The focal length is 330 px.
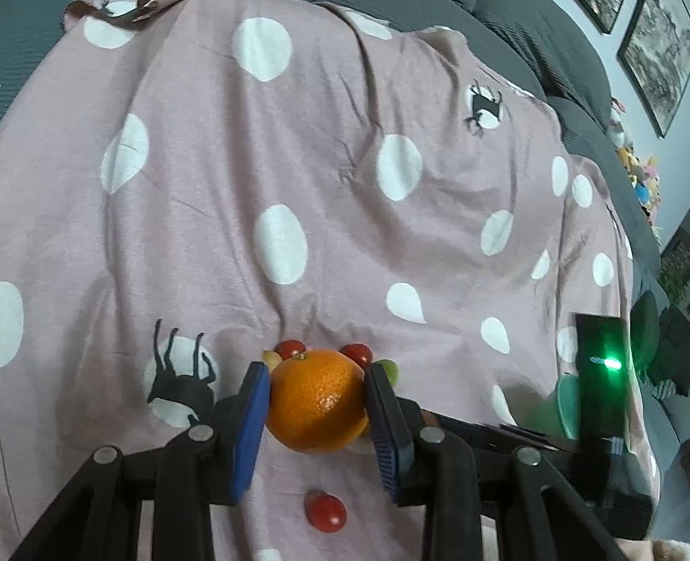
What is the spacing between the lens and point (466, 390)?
34.5 cm

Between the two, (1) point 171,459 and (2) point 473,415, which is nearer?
(1) point 171,459

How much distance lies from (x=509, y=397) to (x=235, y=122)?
0.46m

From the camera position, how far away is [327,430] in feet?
0.36

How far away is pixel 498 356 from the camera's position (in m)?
0.46

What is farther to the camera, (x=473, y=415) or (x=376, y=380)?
(x=473, y=415)

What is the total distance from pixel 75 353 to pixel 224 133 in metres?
0.22

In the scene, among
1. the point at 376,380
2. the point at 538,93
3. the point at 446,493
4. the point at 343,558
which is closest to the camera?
the point at 446,493

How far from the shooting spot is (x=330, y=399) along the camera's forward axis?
112 millimetres

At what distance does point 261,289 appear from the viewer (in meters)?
0.28

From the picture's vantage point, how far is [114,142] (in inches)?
8.38

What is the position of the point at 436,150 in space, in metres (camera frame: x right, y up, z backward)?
(0.106, 0.148, -0.344)

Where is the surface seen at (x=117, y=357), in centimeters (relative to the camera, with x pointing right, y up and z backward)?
(-16.1, -5.4, -18.6)

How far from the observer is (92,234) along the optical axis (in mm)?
201

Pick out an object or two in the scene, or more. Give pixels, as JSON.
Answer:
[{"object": "green bowl", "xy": [567, 405]}]

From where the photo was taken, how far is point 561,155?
0.44 m

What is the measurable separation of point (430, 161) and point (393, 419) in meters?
0.32

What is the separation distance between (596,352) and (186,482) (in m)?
0.16
